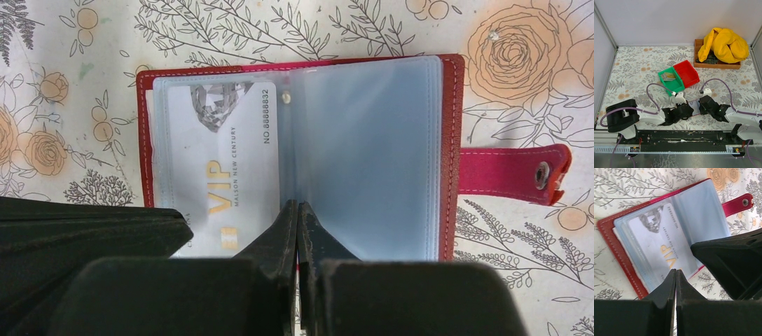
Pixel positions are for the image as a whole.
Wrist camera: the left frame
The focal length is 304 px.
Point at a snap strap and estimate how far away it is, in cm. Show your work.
Location: (514, 175)
Edges: (514, 148), (514, 198)
Apparent size = 198 - 148 = 50 px
True size ~ 2.2 cm
Distance from the camera = focal length * true size / apparent size = 304 * 2.2 / 50 = 13.4 cm
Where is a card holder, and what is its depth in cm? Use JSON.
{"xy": [364, 153], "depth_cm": 13.5}
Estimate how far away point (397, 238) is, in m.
0.136
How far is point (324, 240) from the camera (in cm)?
9.4
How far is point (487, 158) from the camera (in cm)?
13.4
